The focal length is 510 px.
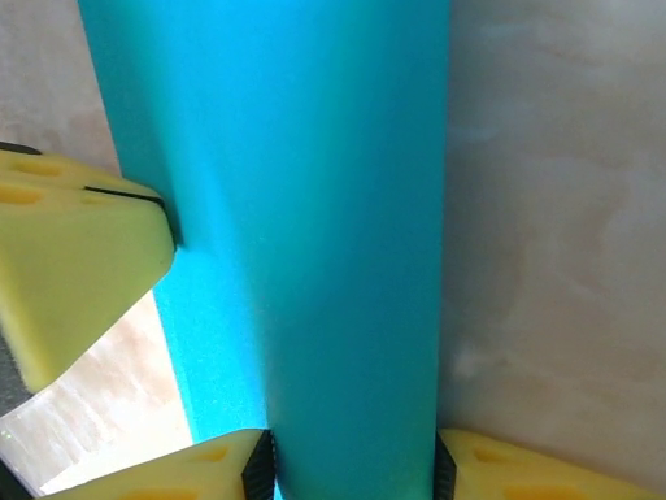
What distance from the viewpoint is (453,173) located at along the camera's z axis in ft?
0.237

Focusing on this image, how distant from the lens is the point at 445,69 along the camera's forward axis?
6.6cm

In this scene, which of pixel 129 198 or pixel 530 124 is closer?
pixel 530 124

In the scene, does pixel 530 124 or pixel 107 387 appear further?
pixel 107 387

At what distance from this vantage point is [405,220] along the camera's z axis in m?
0.068

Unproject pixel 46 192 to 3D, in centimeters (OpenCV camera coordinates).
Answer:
(-5.5, -1.1, 10.0)

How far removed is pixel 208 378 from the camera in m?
0.134

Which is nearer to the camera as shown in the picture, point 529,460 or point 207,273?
point 529,460

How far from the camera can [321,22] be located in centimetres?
5.9

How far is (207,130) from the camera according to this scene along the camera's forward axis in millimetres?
95

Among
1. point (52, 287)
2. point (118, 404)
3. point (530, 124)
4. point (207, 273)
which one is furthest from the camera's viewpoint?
point (118, 404)

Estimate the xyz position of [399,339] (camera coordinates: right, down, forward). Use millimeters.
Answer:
(10, 13, 75)

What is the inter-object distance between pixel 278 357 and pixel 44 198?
55mm

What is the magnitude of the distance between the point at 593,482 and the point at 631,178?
42mm

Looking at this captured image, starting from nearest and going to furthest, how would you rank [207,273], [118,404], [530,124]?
[530,124] → [207,273] → [118,404]

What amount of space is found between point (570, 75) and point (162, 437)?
0.551 ft

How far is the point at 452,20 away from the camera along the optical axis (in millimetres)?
65

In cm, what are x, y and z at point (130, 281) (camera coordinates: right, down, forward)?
(-4.1, 0.6, 10.5)

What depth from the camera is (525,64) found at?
0.061 meters

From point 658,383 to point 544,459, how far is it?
20 mm

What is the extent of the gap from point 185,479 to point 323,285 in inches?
1.33

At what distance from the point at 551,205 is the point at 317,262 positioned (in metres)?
0.032

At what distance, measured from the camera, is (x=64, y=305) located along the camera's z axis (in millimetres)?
93
